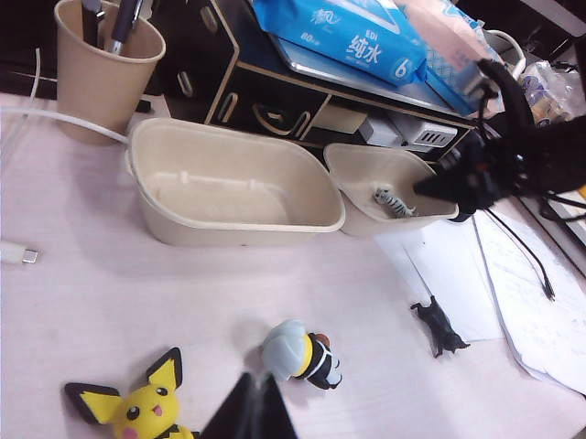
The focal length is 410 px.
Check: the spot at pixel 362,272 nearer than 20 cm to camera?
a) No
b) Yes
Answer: a
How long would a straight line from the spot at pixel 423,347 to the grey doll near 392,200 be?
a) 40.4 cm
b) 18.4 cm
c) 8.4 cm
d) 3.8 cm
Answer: b
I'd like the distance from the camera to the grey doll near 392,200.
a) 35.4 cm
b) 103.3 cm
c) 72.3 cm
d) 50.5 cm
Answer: d
